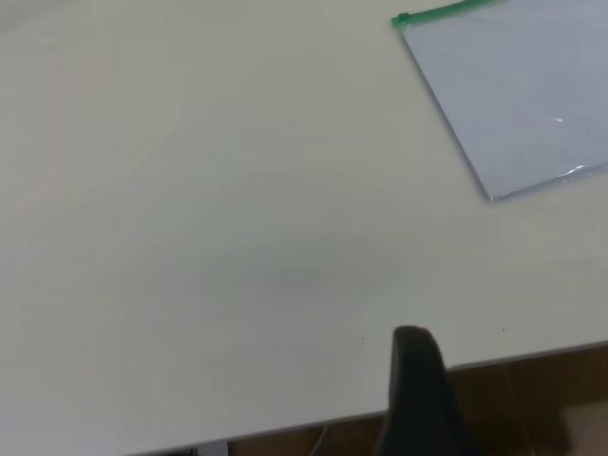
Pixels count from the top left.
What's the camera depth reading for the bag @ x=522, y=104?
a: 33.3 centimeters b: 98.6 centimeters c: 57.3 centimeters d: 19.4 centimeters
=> c
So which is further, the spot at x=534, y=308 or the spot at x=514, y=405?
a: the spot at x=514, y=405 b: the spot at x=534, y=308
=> a
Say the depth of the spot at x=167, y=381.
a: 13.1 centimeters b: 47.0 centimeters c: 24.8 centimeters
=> b
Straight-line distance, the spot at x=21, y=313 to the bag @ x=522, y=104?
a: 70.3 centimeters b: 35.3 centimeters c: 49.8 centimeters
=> c
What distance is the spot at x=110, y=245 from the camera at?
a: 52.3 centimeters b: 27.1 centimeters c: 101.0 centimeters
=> a
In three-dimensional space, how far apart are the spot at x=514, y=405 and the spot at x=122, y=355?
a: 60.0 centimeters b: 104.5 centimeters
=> b
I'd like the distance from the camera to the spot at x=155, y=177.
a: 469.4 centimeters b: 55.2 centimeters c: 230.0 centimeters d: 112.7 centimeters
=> b
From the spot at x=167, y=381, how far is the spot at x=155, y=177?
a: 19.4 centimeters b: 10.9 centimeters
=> a
